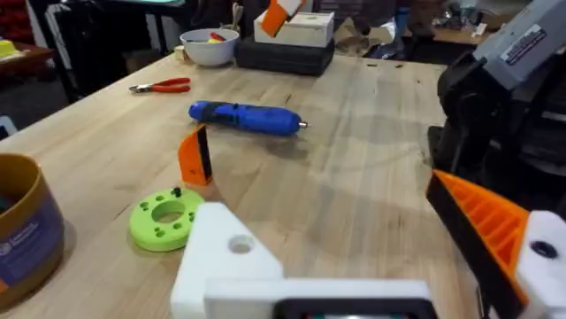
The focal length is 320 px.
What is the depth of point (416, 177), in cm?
46.5
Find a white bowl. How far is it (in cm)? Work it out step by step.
Location: (210, 54)
Edges: (184, 47), (233, 47)
Size in pixels = 233 - 184 = 49 px
Physical size ≈ 12.4 cm
Distance = focal length · physical size / size in pixels = 320 · 12.4 / 49 = 81.0 cm
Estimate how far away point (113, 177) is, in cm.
46.4
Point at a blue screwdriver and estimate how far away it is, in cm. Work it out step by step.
Location: (276, 120)
Edges: (188, 112), (308, 124)
Size in pixels = √((308 - 188)² + (124 - 112)²) = 121 px
Physical size ≈ 21.8 cm
Distance = focal length · physical size / size in pixels = 320 · 21.8 / 121 = 57.7 cm
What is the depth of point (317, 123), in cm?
59.6
